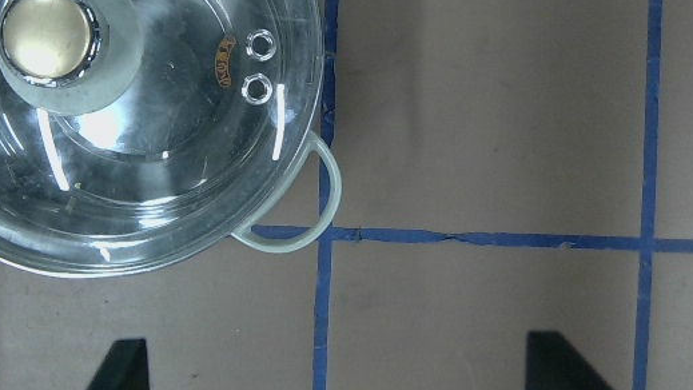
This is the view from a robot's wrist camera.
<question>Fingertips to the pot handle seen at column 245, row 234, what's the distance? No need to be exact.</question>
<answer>19 cm</answer>
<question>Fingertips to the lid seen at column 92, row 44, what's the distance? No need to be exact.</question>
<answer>17 cm</answer>
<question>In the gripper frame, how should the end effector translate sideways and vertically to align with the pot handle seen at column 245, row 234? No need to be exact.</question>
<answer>left 4 cm, then down 2 cm</answer>
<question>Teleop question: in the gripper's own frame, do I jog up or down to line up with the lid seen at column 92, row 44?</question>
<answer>up</answer>
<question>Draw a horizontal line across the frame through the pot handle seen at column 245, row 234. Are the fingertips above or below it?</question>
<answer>below</answer>
